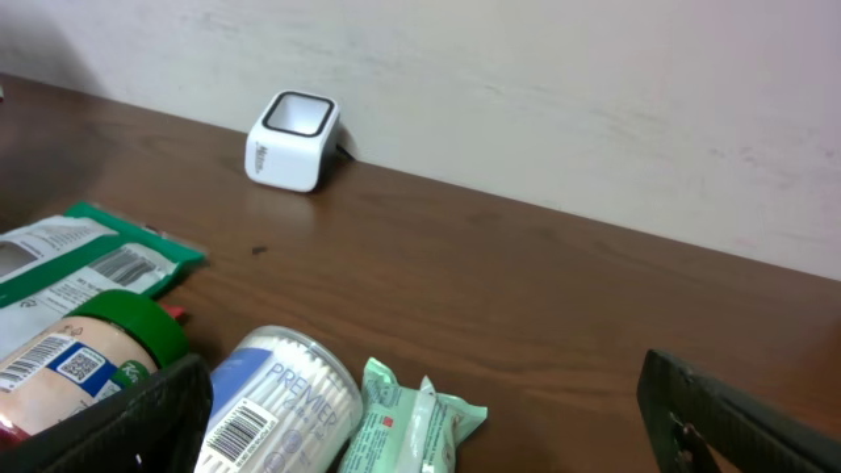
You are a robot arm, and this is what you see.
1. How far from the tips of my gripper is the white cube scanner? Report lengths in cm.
44.9
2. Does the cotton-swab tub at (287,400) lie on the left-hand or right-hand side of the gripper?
left
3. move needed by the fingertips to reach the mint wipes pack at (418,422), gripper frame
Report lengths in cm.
0.0 to the right, 12.5 down, 10.2 forward
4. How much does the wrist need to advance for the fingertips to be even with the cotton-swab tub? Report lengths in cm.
7.2
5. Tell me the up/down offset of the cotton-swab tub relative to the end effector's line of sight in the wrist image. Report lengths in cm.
7.8 down
